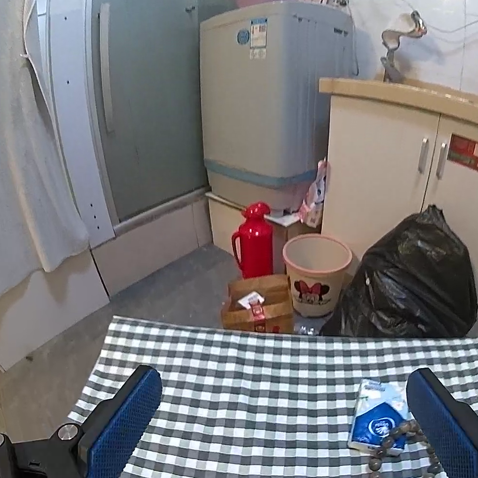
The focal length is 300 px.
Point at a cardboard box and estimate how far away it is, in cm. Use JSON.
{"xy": [274, 316], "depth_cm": 77.4}
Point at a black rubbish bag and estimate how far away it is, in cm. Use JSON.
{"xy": [411, 285], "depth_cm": 76.3}
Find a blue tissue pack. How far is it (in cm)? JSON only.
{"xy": [382, 408], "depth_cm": 25.9}
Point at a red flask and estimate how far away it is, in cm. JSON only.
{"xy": [255, 233], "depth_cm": 99.6}
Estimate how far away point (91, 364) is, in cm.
88.8
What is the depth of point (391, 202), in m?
0.853
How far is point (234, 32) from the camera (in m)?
0.728
